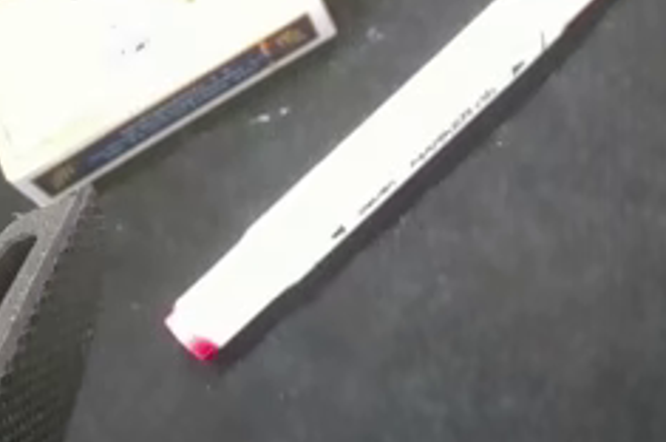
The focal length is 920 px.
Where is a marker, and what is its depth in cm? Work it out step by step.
Pixel: (443, 97)
Opposite edges: (379, 106), (427, 158)
Span in pixels = √((427 − 379)² + (158 − 106)²) = 71 px
True span ≈ 1.7 cm
Distance = focal length × true span / span in pixels = 920 × 1.7 / 71 = 22.0 cm
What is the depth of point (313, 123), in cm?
24.3
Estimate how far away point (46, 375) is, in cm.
10.4
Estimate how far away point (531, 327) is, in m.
0.209
